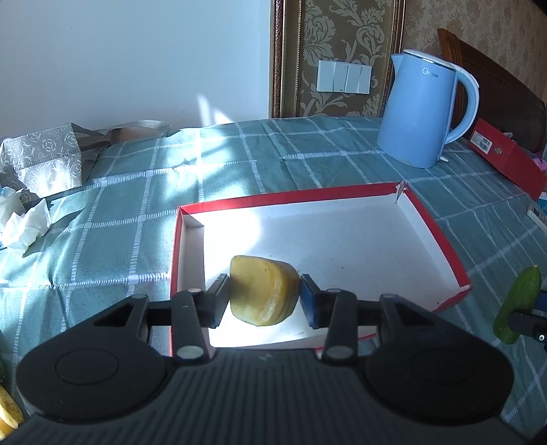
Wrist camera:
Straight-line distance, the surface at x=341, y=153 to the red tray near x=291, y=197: 208 mm.
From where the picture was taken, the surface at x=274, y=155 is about 451 mm away.
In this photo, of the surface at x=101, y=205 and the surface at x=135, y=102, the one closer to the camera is the surface at x=101, y=205.
